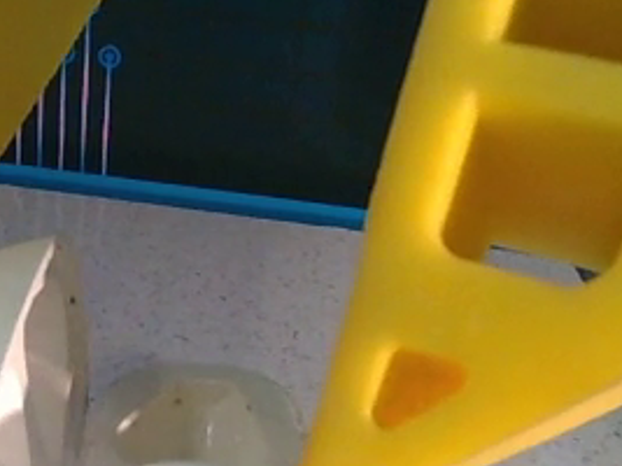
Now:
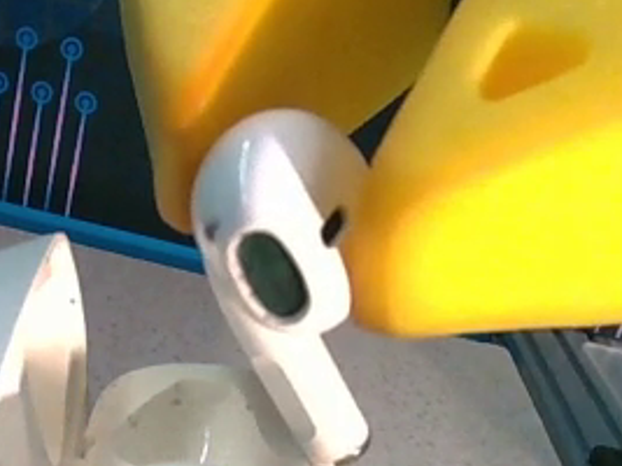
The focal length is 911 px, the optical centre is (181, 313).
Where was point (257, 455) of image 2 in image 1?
moved
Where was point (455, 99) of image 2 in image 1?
moved
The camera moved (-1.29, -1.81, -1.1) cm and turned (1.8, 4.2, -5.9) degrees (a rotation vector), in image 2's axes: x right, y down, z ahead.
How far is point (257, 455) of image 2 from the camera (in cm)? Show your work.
Match in image 1: it moved, so can't triangulate
Depth ~ 7.1 cm
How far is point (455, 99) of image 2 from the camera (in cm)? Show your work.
Match in image 1: it moved, so can't triangulate
Depth ~ 5.6 cm
